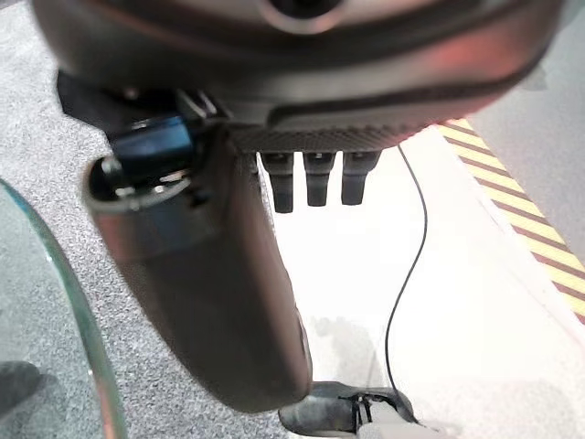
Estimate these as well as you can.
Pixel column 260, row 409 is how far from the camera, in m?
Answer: ~0.085 m
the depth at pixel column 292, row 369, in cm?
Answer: ~8.3 cm
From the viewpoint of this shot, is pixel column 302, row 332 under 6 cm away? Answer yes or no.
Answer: no
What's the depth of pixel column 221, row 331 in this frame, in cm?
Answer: ~6.3 cm
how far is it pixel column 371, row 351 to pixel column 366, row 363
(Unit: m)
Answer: ~0.026 m
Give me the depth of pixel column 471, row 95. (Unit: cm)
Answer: ~5.1 cm
